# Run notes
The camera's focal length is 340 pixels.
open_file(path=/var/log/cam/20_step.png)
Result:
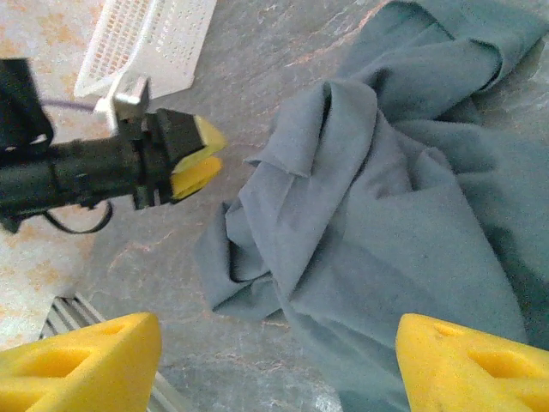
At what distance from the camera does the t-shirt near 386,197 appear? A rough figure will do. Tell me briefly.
Maybe 7 inches.
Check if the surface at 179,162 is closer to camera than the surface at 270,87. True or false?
true
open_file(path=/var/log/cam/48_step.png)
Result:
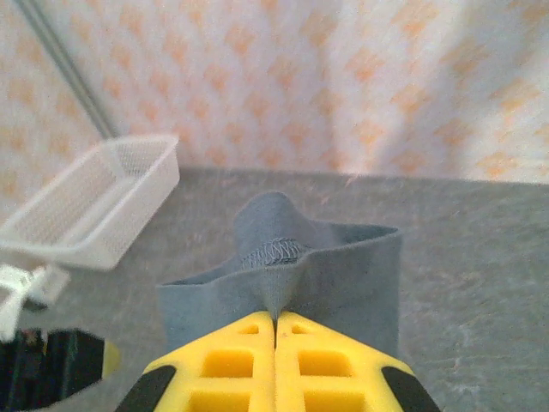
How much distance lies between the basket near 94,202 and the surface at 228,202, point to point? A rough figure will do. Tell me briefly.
Around 14 inches.
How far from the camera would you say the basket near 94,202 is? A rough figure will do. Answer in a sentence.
It's roughly 32 inches from the lens.
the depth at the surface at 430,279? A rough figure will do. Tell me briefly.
Somewhere near 19 inches.
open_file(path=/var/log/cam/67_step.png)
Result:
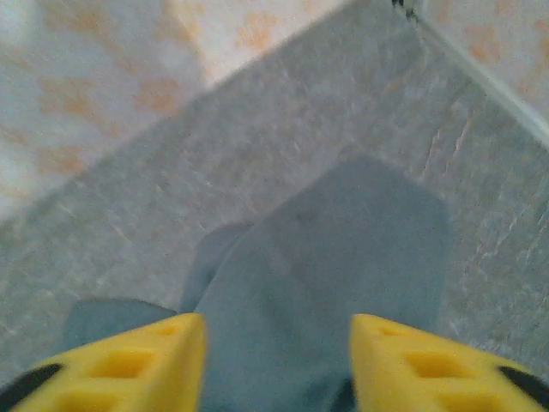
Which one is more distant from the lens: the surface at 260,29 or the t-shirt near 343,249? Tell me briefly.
the surface at 260,29
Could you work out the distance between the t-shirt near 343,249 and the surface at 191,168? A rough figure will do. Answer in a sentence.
It comes to 8 inches.
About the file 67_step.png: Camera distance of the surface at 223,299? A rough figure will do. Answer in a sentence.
That's 13 inches.
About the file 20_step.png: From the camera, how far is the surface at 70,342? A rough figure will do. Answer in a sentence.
Its depth is about 3 inches.
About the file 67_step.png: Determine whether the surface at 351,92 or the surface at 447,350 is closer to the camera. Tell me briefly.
The surface at 447,350, I think.
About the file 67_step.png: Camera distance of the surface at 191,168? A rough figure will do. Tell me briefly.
Depth: 16 inches.
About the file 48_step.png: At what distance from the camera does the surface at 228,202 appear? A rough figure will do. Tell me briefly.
28 inches from the camera.
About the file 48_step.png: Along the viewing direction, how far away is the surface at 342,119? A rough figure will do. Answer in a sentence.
I'd estimate 24 inches.
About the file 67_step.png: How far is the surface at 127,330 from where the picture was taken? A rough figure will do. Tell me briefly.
Roughly 14 inches from the viewpoint.
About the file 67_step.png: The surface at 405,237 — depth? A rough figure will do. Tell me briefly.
Around 12 inches.
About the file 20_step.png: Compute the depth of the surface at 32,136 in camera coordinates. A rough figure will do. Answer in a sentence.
It's 11 inches away.
